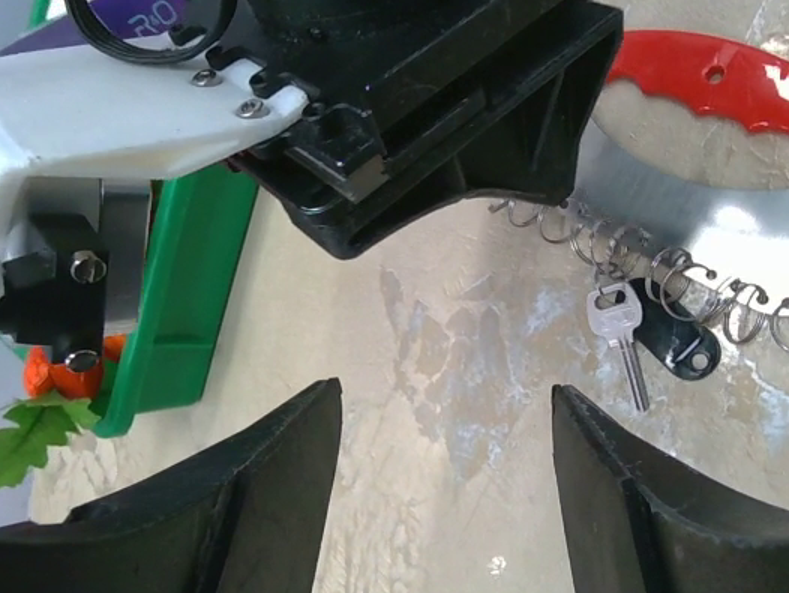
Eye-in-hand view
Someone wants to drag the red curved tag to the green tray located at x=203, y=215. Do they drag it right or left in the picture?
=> Left
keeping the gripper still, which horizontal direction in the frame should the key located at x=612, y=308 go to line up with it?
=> Left
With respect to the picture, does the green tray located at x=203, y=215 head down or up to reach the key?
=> Down
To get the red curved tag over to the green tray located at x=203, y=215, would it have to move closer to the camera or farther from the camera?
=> Farther
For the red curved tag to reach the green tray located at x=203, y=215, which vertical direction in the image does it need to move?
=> Down
